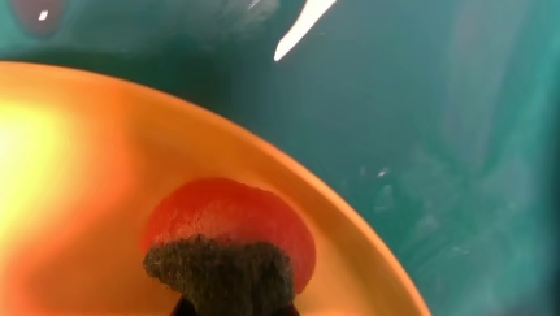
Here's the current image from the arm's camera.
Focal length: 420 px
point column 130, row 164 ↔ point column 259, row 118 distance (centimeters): 3.0
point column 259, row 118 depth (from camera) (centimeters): 9.0
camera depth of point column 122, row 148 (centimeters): 9.0
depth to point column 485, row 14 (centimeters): 9.3
